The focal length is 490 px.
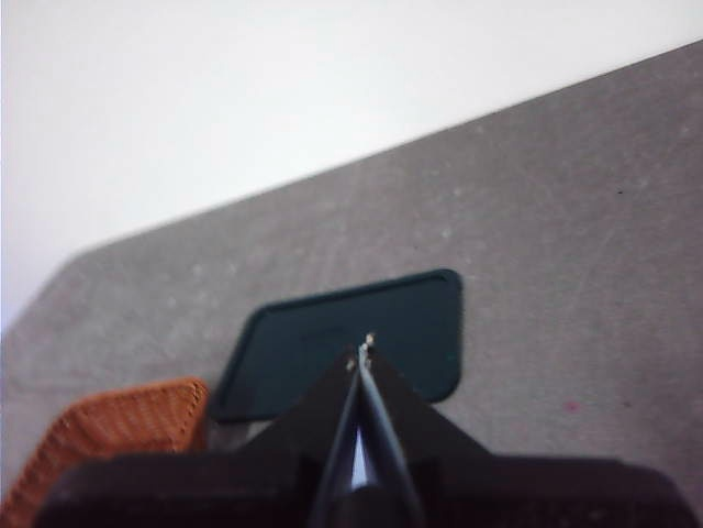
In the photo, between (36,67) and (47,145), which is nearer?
(36,67)

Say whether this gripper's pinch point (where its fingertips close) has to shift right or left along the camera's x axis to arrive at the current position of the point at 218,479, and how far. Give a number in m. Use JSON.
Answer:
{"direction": "left", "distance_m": 0.017}

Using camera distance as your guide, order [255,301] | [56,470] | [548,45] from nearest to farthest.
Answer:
[56,470] < [255,301] < [548,45]

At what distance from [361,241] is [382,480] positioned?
553mm

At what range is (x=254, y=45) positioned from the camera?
0.736m

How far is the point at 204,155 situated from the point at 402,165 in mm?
355

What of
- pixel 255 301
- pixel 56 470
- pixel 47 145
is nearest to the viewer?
pixel 56 470

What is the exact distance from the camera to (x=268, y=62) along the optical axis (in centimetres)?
75.0

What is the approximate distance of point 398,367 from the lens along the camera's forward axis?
46.0 cm

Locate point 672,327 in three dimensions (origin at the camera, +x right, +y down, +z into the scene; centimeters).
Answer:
(24.3, 5.0, 38.7)

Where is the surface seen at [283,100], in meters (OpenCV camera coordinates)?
(-0.121, -0.256, 0.785)

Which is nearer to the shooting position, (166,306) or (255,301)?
(255,301)

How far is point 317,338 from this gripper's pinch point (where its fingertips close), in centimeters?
41.8

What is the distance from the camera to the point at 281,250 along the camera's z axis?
2.339 feet

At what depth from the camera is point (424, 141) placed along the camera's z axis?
0.781 meters

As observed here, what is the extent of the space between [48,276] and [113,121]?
0.452m

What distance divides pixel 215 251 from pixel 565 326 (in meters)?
0.553

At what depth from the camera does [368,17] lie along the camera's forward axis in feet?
2.274

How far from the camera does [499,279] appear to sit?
0.498m

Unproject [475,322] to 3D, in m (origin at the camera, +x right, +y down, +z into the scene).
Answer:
(0.109, 0.057, 0.470)

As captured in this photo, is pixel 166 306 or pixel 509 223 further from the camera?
pixel 166 306

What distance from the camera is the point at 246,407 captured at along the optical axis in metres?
0.505

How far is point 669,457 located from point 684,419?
0.030m

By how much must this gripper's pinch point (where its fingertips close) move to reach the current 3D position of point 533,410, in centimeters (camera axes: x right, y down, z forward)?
(13.3, 8.5, 26.2)

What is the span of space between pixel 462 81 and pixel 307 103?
0.793ft

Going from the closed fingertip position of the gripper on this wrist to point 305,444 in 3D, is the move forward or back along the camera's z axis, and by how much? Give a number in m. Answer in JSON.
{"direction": "back", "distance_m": 0.042}

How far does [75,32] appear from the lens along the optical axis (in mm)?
756
